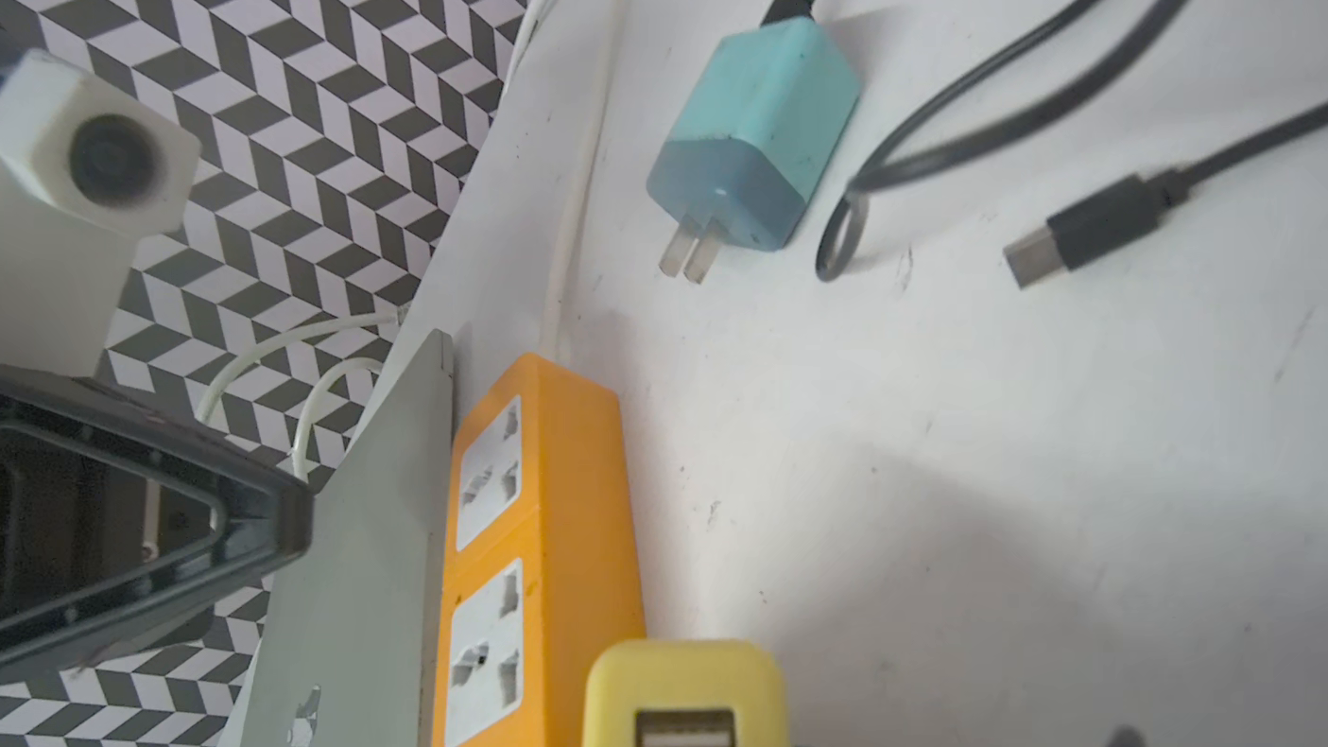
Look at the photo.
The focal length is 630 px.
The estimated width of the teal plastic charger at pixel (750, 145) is 39 millimeters.
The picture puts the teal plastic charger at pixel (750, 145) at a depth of 149 millimeters.
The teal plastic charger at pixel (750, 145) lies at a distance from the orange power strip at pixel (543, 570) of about 104 millimeters.
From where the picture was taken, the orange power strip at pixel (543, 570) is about 142 millimeters away.
